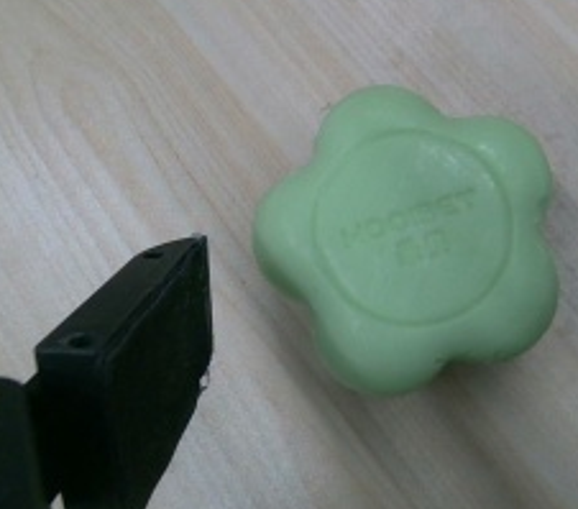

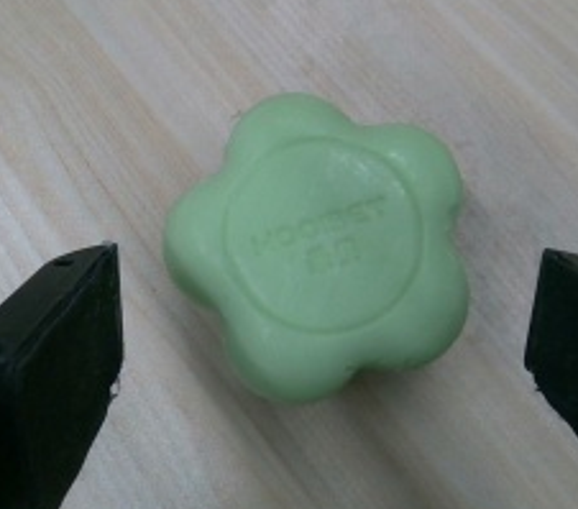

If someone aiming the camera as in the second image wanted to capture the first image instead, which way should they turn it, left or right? left
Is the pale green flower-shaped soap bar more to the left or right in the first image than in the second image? right
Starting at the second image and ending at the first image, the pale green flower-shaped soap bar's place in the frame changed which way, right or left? right
